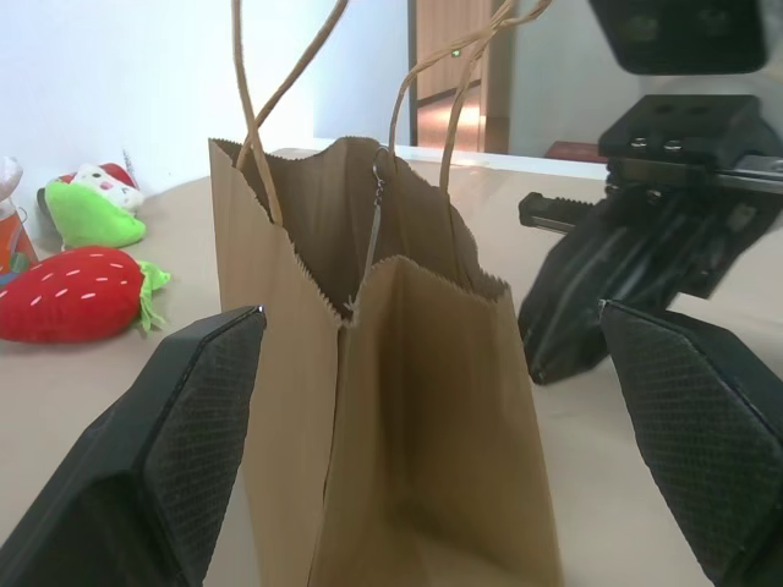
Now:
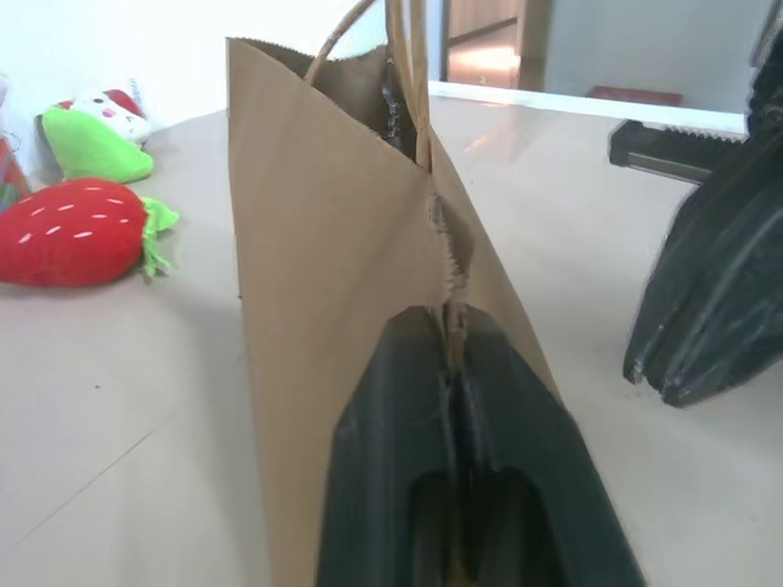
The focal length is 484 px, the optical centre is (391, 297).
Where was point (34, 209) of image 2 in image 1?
[44, 275]
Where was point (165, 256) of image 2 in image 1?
[159, 312]
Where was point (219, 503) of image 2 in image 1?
hidden
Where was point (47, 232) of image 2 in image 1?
[55, 295]
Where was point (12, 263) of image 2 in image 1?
[23, 323]
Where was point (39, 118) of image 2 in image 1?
[41, 191]
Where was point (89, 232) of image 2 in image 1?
[94, 294]
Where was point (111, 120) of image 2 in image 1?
[108, 192]
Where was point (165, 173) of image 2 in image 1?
[156, 236]
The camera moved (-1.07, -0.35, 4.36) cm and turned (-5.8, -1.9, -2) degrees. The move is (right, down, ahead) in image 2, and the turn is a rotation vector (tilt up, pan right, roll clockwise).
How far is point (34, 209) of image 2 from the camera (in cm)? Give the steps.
In image 1: (44, 275)
Lens distortion: small
Without the rotation = (44, 275) rotated by (5.8, 1.9, 2) degrees = (66, 215)
Shift in x = 66 - 34 = 32 px
Pixels from centre = 66 - 391 = -325 px
Depth = (focal length × move right - pixels from centre × move ahead) / shift = (484 × (-1.07) - (-325) × 4.36) / 32 = (-517.88 - (-1417)) / 32 = 899.12 / 32 = 28.1 cm
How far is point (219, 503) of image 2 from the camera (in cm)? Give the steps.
In image 1: hidden, so can't triangulate
Depth ≈ 18.0 cm
